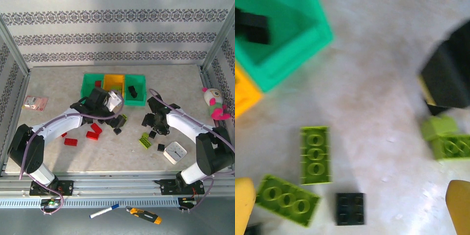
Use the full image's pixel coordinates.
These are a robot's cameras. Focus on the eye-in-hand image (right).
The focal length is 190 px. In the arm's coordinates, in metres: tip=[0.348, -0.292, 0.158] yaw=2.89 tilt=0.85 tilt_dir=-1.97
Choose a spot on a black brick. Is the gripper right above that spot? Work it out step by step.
Black brick: pixel (350, 209)
Where the gripper would land: (330, 193)
Error right in the image ≈ 0.021 m
Error up in the image ≈ -0.016 m
Image right, in the arm's axes = (cos(yaw), sin(yaw)) = (cos(2.89), sin(2.89)) = (-0.969, 0.249)
Image up, in the arm's axes = (-sin(yaw), cos(yaw)) = (-0.249, -0.969)
Move = error right * image right + error up * image up = 0.021 * (-0.969, 0.249) + (-0.016) * (-0.249, -0.969) = (-0.016, 0.021) m
Target = tip + move = (0.348, -0.292) + (-0.016, 0.021) = (0.332, -0.271) m
Length of the move = sqrt((-0.016)^2 + 0.021^2) = 0.026 m
Lined up (within 0.02 m)? 0.026 >= 0.02, so no
